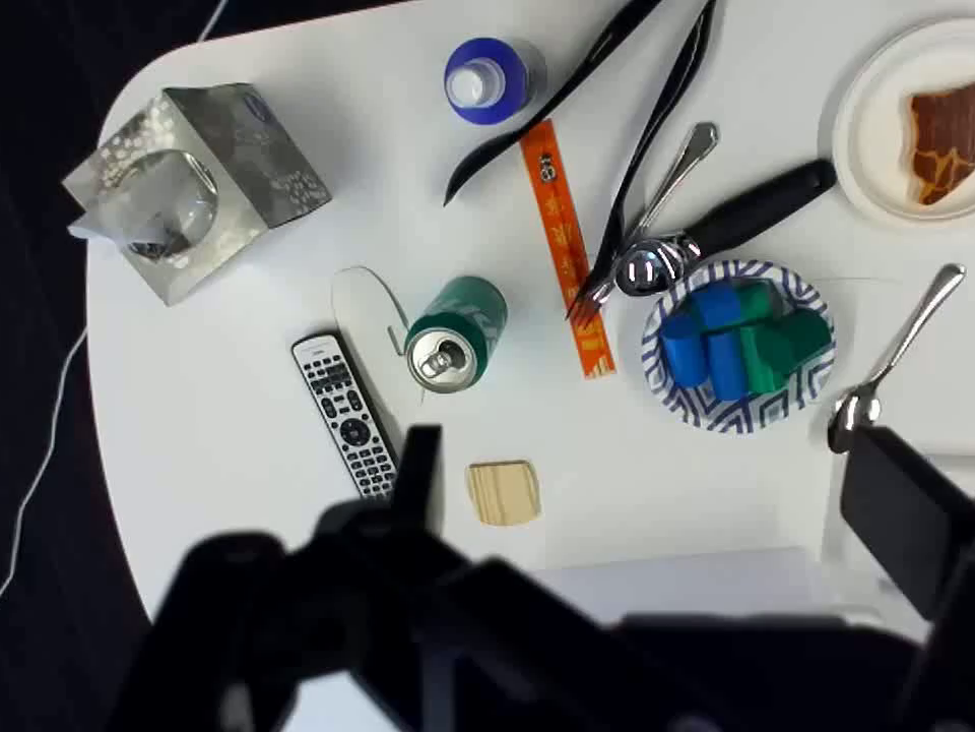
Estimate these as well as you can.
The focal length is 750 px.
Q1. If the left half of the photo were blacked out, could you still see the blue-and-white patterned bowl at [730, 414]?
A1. Yes.

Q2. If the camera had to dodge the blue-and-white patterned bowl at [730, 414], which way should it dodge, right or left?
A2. Left.

